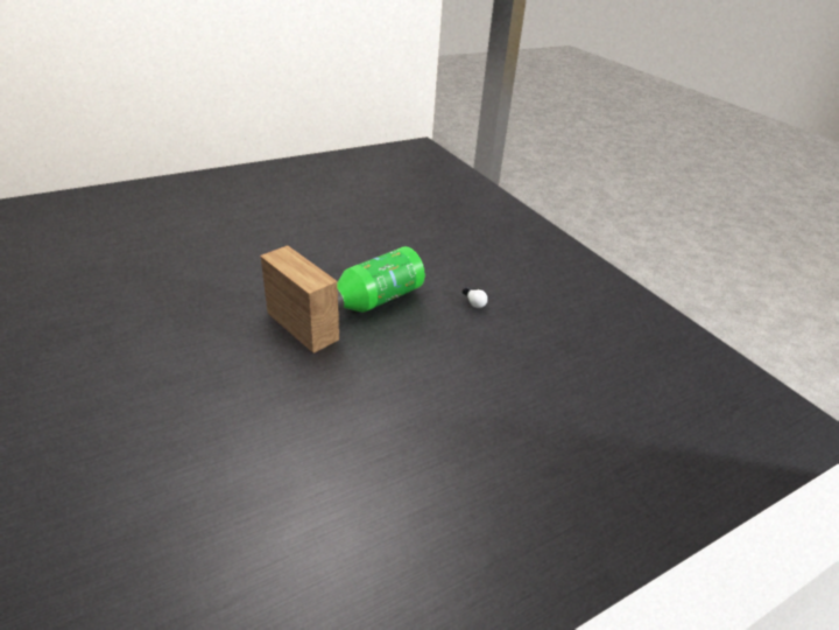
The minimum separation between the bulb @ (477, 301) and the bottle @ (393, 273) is 5.5 cm.
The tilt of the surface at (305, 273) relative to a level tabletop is 0°.
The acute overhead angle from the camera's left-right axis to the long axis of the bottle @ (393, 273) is 41°.
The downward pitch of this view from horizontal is 37°.
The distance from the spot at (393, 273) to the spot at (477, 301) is 12.1 cm.
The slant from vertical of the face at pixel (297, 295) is 0°.
